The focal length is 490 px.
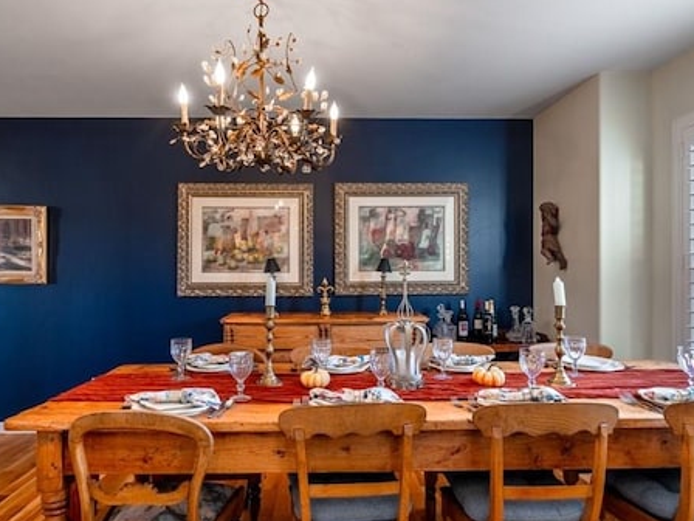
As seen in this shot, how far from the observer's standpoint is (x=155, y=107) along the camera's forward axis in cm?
378

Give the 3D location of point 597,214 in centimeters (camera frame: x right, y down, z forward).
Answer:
(160, -29, 325)

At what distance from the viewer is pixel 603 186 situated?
3.22 metres

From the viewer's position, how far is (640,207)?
3.23 metres

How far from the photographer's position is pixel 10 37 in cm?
259

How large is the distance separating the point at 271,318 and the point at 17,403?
10.2 feet

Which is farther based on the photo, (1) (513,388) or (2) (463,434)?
(1) (513,388)

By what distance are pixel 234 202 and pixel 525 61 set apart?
2367 mm

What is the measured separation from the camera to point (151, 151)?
4.06m

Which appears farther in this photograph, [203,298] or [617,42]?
[203,298]

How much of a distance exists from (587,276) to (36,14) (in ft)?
11.6

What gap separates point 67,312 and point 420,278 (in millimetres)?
2928

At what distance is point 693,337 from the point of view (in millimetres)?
2912

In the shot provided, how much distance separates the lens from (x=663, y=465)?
5.81 feet

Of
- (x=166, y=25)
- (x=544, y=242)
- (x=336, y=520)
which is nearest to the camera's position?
(x=336, y=520)

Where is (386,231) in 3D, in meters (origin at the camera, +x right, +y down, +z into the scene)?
(0.32, -0.24, 4.12)

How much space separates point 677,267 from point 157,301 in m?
3.71

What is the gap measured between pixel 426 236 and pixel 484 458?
2.57 m

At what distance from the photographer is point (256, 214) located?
406 centimetres

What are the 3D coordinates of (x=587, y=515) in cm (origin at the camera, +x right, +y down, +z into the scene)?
(81, 86, 169)

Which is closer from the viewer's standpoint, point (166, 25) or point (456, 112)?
point (166, 25)

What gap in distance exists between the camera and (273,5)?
2.30 m

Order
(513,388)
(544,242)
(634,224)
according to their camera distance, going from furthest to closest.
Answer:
(544,242) > (634,224) > (513,388)
